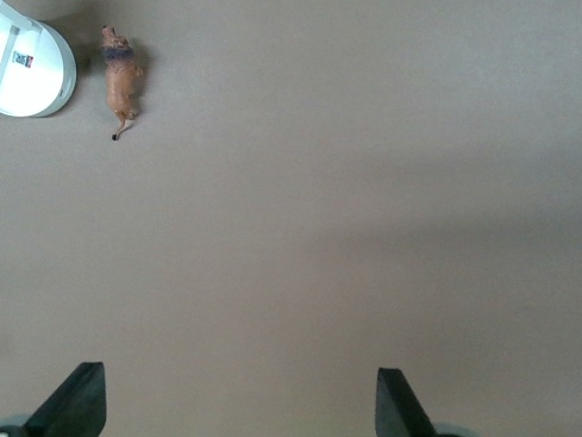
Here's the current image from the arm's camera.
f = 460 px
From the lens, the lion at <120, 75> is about 514mm away.
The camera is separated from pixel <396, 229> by 622mm.
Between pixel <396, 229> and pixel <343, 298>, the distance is 119mm.
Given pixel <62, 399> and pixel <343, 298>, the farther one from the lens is pixel <343, 298>.
